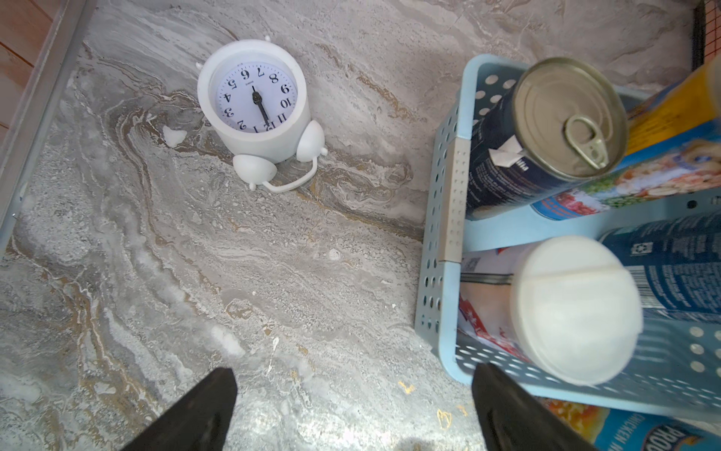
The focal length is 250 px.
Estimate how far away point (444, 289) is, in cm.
15.4
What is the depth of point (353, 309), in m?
0.227
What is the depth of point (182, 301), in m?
0.213
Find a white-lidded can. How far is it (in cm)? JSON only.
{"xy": [549, 303], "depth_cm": 11.8}
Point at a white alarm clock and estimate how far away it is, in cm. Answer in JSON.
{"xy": [251, 80], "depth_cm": 21.8}
